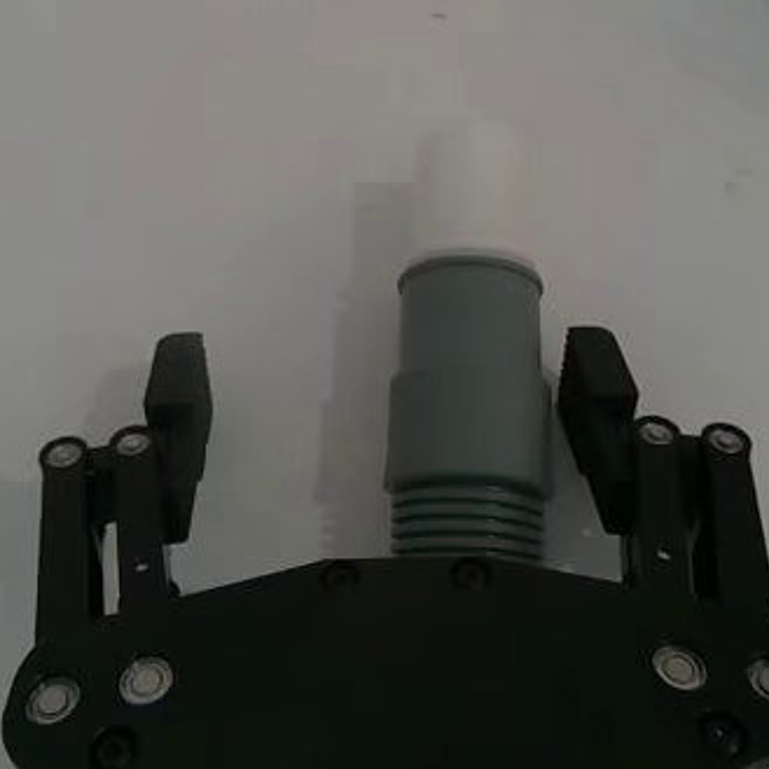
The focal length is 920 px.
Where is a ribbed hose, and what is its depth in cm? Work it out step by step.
Position in the image: (440, 520)
Edges: (392, 517), (544, 525)
Apparent span = √((544 − 392)² + (525 − 517)²) = 152 px
True span ≈ 2.3 cm
Depth = focal length × true span / apparent span = 920 × 2.3 / 152 = 13.9 cm
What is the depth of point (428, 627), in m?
0.101
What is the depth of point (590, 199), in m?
0.172
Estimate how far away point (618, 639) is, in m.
0.100
